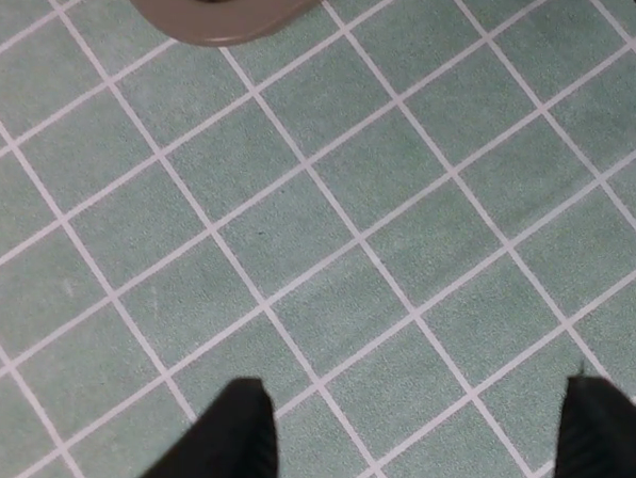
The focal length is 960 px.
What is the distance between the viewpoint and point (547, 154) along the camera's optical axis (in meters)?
0.388

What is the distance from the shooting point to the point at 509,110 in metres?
0.393

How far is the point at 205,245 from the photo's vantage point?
1.295 feet

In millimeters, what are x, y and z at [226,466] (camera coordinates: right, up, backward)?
(-9, -22, -93)

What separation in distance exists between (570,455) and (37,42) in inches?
14.09

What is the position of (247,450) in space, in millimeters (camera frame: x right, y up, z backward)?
(-7, -21, -98)

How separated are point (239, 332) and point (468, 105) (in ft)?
0.432

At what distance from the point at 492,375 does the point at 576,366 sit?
33 millimetres

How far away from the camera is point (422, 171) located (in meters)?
0.392

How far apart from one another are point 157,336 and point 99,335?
23 mm

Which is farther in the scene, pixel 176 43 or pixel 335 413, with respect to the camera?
pixel 176 43

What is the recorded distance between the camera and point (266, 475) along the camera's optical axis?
0.108 metres

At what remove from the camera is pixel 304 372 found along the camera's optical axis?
1.254 feet

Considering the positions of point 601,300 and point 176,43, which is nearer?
point 601,300

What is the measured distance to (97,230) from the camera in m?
0.400

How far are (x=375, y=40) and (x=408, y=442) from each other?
0.544 ft

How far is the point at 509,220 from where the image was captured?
0.385 metres

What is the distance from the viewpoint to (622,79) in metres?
0.391

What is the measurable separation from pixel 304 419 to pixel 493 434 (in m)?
0.074

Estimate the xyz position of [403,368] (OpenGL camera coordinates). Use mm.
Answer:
(34, -51, -379)
